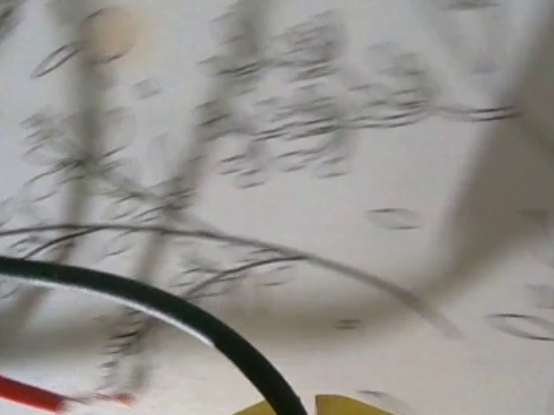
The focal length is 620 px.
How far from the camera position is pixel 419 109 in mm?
98

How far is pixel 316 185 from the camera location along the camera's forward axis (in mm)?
103

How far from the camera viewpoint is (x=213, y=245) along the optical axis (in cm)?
10.7

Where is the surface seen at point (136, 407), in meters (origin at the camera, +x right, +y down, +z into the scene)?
(-0.026, 0.036, 0.114)

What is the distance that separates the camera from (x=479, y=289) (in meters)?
0.099

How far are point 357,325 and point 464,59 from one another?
47mm

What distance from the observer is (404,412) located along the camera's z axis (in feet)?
0.340

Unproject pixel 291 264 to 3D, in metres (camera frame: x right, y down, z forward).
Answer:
(0.002, 0.010, 0.105)

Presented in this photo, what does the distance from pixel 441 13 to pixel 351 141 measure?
0.025 m

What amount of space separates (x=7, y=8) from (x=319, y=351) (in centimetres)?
8.2

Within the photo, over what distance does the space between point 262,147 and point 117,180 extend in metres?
0.027

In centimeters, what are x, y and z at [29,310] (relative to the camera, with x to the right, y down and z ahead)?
(-4.6, 1.9, 11.6)

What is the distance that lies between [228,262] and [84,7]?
0.051 meters

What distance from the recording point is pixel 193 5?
0.103m

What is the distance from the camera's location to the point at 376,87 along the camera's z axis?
99 millimetres

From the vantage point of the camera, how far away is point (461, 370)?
101 millimetres

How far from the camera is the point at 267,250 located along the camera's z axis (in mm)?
105

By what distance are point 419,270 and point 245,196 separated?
3.1 centimetres
